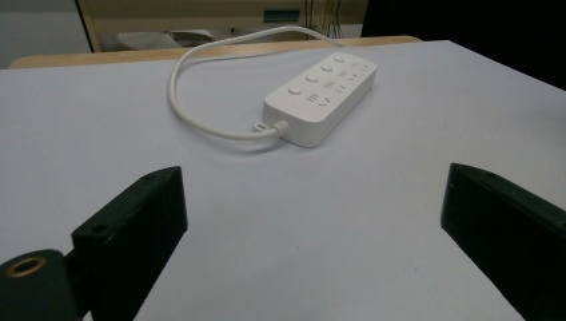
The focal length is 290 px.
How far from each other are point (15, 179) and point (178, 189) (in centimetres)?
21.9

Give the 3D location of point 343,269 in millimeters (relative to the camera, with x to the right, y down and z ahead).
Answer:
(41, 73, 195)

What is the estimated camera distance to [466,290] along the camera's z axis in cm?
19.2

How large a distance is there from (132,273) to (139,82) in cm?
34.0

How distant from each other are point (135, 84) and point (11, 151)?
0.467 feet

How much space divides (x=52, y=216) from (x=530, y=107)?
0.589 m

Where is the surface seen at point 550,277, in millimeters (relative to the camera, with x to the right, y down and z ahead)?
(57, 25, 62)

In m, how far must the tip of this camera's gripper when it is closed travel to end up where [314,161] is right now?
0.168

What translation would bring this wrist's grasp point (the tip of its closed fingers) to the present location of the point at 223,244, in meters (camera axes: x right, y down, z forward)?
(-0.051, 0.050, 0.087)

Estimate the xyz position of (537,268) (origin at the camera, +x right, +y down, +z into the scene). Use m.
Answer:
(0.057, 0.024, 0.065)

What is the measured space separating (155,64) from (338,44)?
319mm

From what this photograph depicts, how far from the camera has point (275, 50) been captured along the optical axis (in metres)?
0.531

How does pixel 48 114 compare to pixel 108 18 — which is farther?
pixel 108 18

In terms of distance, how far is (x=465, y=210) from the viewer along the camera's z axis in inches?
3.33

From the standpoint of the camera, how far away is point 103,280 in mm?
60

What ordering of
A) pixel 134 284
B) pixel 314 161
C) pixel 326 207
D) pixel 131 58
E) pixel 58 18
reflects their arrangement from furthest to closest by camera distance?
pixel 58 18 → pixel 131 58 → pixel 314 161 → pixel 326 207 → pixel 134 284

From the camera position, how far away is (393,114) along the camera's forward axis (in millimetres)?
367

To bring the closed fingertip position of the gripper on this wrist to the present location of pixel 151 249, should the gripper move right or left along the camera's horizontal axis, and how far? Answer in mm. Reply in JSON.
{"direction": "left", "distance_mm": 44}

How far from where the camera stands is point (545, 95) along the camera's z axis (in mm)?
470

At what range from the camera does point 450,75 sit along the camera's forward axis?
0.493 metres

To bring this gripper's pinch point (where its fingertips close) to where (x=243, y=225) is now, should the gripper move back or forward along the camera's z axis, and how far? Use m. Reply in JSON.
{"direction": "forward", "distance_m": 0.100}

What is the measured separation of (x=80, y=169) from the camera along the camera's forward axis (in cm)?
23.8

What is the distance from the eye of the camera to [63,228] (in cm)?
19.5

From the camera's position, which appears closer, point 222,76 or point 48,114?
point 48,114

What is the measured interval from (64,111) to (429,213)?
1.192 feet

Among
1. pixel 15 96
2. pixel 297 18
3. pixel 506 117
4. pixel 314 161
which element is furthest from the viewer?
pixel 297 18

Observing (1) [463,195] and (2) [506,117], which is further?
(2) [506,117]
